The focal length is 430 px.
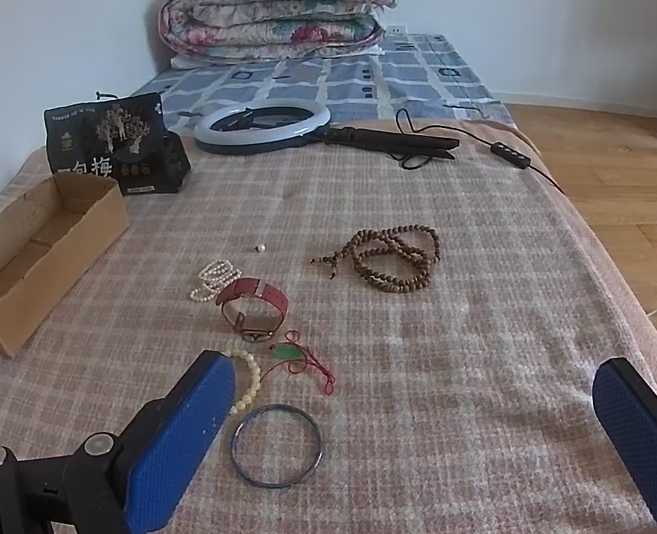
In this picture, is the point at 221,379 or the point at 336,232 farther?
the point at 336,232

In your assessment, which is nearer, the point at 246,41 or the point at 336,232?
the point at 336,232

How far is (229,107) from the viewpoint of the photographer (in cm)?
83.0

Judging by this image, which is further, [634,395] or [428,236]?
[428,236]

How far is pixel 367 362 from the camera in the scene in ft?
1.18

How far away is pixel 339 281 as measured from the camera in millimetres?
435

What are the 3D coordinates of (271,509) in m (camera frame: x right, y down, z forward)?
(-0.046, 0.168, 0.268)

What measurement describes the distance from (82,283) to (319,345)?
0.30m

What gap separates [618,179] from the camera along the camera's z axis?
3.944ft

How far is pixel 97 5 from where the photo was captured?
87.7 cm

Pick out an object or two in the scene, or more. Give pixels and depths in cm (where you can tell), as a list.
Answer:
- red-strapped watch (256, 307)
- pink checked blanket (478, 445): 28.8 cm
- dark blue bangle (275, 445)
- white pearl strand (210, 278)
- brown bead necklace (397, 256)

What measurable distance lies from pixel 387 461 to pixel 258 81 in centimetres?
101.0

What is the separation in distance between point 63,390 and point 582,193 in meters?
1.35

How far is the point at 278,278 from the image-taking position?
44.5 cm

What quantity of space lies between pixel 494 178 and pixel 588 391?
1.190 feet

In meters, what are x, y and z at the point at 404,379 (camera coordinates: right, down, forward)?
(0.059, 0.092, 0.342)

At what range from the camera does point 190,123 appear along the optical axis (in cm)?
82.3

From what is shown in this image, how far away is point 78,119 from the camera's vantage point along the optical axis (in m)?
0.56
